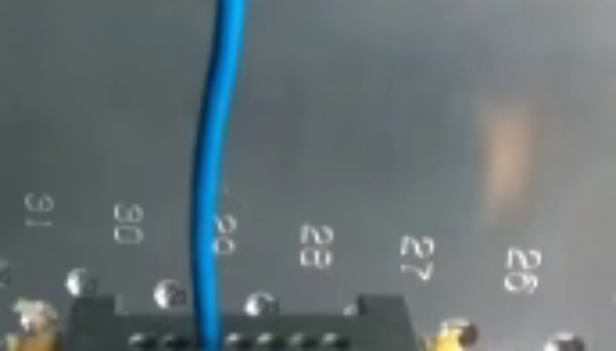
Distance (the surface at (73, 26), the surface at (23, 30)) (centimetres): 1.1
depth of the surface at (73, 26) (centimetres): 21.3
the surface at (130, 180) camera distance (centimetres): 22.0
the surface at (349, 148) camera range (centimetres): 21.0
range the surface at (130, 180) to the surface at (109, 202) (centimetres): 0.7
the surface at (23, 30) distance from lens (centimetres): 21.5
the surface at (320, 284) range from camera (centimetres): 21.9
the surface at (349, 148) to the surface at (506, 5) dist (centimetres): 3.9
